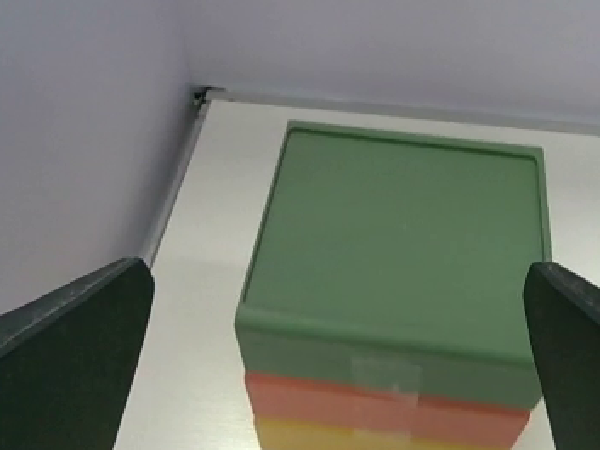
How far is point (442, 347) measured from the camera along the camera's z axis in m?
0.391

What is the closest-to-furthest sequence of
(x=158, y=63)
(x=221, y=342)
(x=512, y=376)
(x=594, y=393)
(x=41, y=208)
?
(x=594, y=393) < (x=512, y=376) < (x=41, y=208) < (x=221, y=342) < (x=158, y=63)

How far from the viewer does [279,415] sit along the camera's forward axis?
497mm

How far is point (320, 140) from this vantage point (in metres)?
0.493

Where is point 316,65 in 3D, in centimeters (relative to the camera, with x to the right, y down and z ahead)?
(2.3, -20.3, 83.7)

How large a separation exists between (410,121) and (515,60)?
5.85 inches

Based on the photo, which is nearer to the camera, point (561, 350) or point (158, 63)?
point (561, 350)

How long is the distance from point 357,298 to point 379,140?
135 mm

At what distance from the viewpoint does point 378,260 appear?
430 millimetres

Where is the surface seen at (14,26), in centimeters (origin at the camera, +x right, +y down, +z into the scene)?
(-20.6, -14.5, 49.3)

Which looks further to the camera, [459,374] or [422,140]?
[422,140]

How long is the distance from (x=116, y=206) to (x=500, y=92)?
0.483m

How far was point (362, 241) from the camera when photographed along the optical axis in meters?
0.438

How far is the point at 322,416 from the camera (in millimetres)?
488

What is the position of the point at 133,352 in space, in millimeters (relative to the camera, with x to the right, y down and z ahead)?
(-35, 27, 146)

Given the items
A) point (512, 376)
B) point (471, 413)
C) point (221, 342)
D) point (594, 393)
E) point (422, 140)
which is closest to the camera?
point (594, 393)

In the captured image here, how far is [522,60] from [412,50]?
0.135 metres

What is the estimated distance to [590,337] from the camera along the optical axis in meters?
0.107

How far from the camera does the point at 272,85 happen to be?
2.877ft

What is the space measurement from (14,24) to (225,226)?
30.5 centimetres

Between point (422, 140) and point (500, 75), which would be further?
point (500, 75)

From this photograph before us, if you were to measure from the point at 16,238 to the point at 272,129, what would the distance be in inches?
14.27

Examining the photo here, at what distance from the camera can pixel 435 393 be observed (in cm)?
42.8
